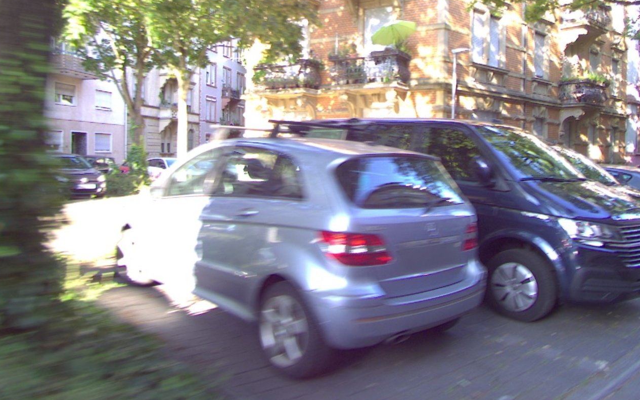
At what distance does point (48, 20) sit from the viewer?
2.26m

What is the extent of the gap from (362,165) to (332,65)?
47.2 feet

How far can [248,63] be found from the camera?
61.5ft

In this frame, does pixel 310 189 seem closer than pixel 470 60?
Yes

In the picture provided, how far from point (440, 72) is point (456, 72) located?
543 millimetres

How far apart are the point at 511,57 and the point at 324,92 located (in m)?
7.22

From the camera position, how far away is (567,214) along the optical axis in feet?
15.0

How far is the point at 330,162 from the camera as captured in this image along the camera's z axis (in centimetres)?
343

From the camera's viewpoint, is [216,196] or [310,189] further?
[216,196]

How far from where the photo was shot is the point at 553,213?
15.4ft

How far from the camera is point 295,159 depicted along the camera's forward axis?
3700 millimetres

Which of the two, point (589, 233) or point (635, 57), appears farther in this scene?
point (635, 57)

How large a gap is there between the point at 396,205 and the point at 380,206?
0.23 meters

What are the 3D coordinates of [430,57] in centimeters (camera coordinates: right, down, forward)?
(363, -451, 1630)

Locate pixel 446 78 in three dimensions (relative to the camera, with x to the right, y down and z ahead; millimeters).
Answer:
(4079, -3776, 16096)

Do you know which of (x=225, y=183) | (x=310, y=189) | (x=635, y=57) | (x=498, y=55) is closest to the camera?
(x=310, y=189)

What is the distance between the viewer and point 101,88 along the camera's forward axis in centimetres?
3377

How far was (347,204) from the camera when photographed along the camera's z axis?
3154 mm

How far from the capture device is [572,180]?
196 inches

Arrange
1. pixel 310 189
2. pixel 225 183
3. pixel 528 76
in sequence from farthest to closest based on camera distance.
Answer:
pixel 528 76 > pixel 225 183 > pixel 310 189

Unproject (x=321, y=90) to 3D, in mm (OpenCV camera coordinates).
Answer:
(56, -3882, 18318)

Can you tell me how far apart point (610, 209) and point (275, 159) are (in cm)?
302

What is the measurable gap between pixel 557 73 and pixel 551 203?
19576 mm
